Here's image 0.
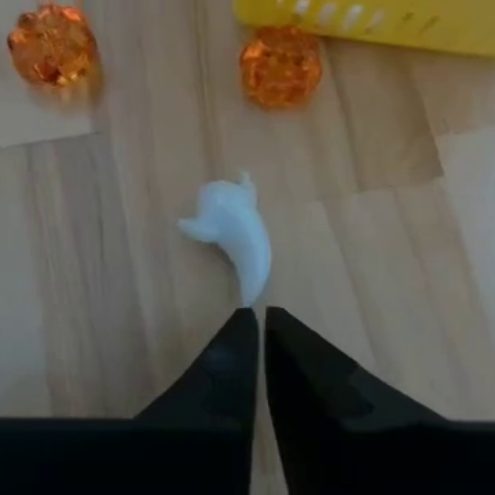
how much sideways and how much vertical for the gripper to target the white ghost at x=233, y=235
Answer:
0.6 cm to the left and 1.8 cm up, roughly.
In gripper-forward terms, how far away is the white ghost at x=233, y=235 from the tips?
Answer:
Approximately 1.4 cm.
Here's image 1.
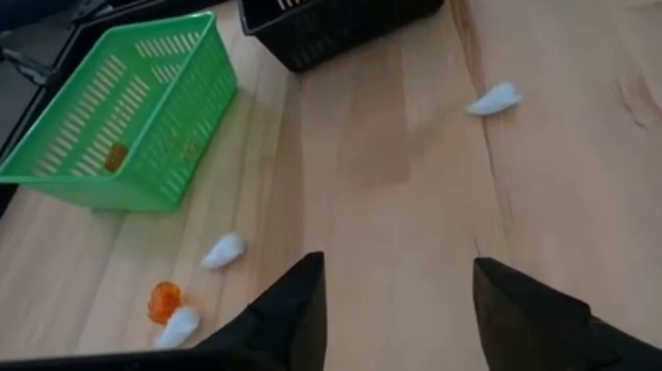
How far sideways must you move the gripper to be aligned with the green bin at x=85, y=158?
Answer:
23.7 cm to the left, more or less.
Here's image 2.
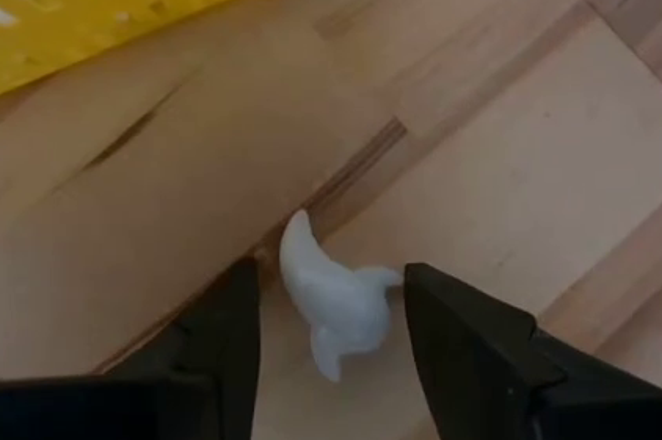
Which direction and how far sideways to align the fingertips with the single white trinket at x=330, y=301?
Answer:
0.6 cm to the left, more or less.
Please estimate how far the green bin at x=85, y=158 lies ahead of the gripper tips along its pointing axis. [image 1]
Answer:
Roughly 22.9 cm ahead of the tips.
